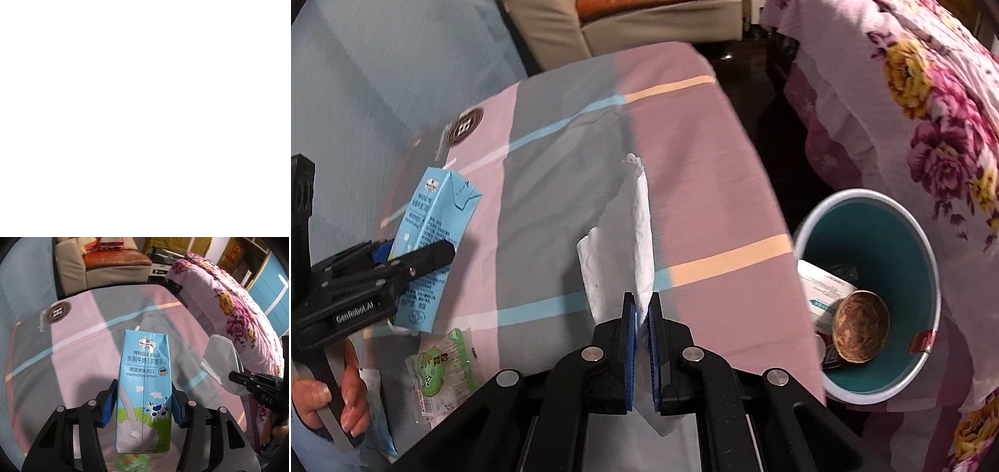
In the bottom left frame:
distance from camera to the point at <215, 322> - 19 in
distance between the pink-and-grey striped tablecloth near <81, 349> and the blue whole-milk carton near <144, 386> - 6 in
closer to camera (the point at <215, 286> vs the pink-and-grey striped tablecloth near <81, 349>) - The pink-and-grey striped tablecloth near <81, 349>
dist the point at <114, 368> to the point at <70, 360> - 4 in
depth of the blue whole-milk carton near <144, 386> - 4 in
